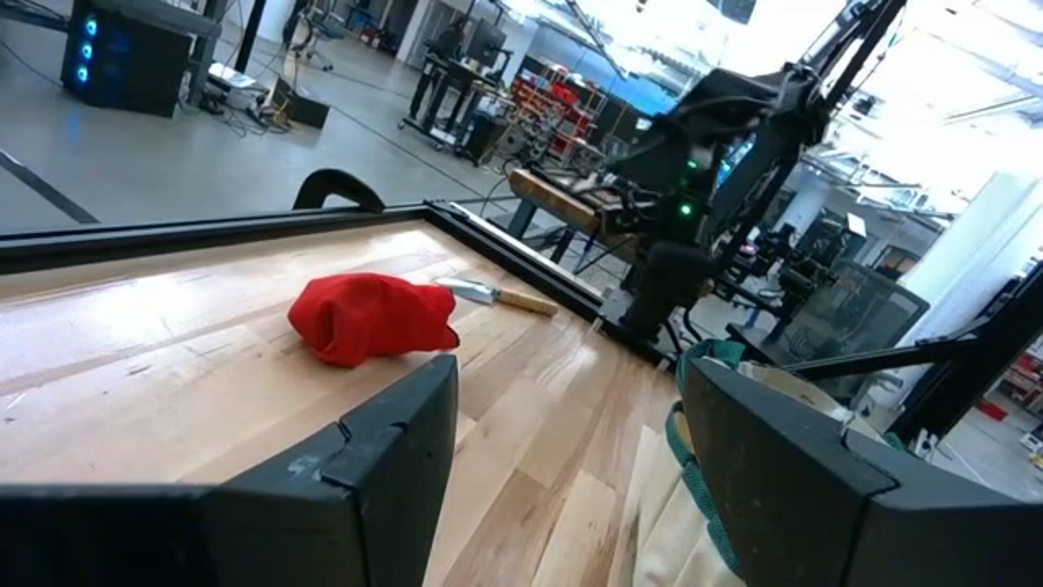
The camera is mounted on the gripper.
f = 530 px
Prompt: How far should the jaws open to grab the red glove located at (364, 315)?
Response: approximately 6.3 centimetres

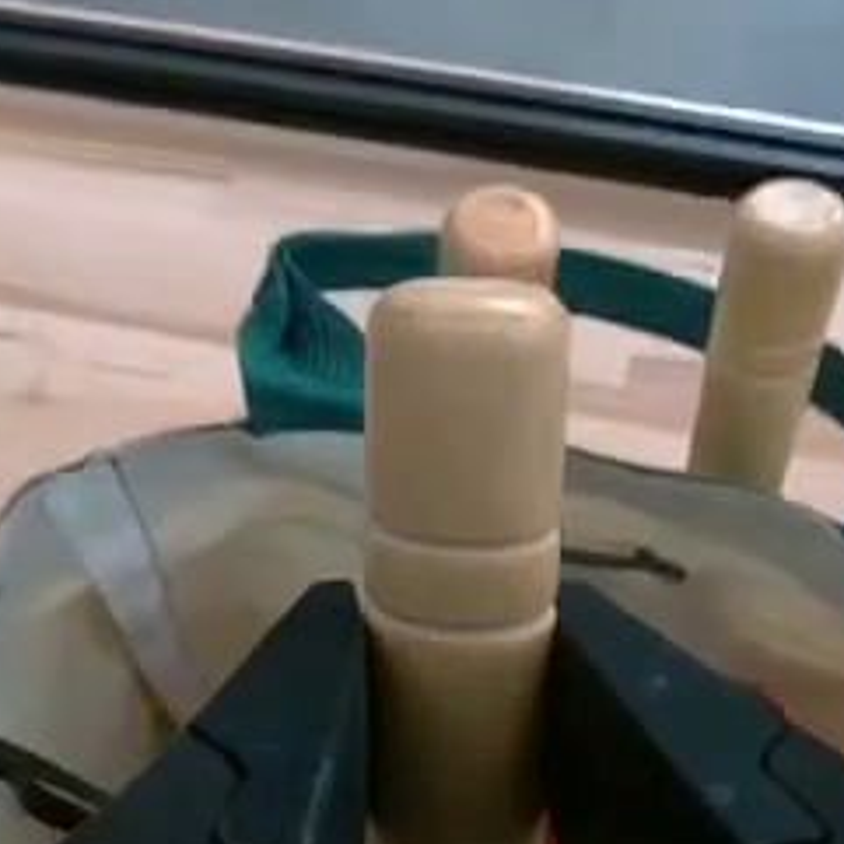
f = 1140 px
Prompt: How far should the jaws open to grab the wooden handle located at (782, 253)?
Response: approximately 1.6 centimetres

